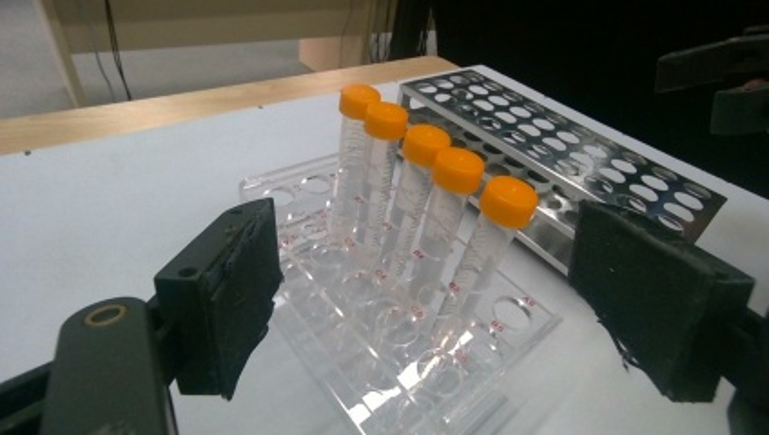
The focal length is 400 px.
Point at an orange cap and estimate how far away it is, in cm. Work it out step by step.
Location: (508, 198)
Edges: (485, 192), (531, 212)
Size in pixels = sqrt((531 - 485)^2 + (212 - 192)^2) = 50 px
True size: about 1.9 cm
Depth = focal length * true size / size in pixels = 400 * 1.9 / 50 = 15.2 cm
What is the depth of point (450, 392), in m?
0.143
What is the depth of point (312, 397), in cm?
20.1
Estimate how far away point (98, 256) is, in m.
0.245
